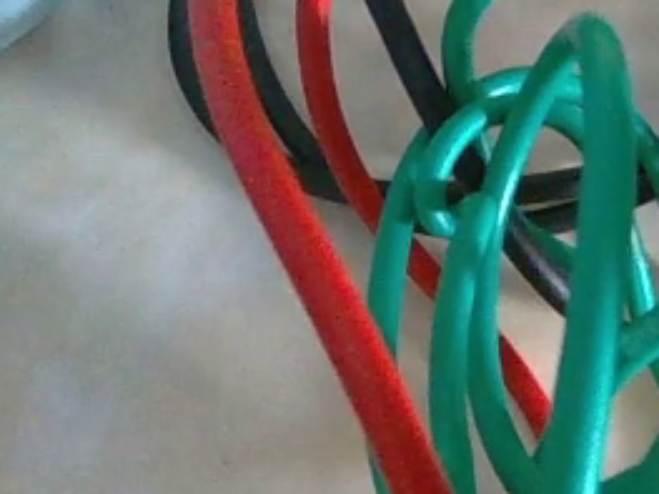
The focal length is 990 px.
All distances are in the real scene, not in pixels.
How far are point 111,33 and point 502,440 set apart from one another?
6.9cm

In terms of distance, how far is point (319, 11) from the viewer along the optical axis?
10.9 cm

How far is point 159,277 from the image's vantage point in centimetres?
11.2

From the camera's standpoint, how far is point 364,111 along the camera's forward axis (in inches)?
4.48

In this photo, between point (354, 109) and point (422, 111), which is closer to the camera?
point (422, 111)

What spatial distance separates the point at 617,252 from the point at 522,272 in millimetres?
42

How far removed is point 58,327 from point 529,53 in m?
0.06

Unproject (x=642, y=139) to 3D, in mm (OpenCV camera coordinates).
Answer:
(30, -10, 93)

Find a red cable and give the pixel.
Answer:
[251,151]

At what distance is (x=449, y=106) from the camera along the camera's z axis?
9.1 centimetres

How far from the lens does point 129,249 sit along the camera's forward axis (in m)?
0.11

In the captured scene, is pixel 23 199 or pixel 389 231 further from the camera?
pixel 23 199

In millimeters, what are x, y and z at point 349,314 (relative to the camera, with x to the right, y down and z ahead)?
(1, 4, 64)

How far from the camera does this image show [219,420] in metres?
0.11

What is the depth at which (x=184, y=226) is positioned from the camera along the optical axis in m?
0.11

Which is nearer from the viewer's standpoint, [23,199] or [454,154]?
[454,154]

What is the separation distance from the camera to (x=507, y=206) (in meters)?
0.08

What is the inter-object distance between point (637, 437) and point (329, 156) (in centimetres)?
4.5
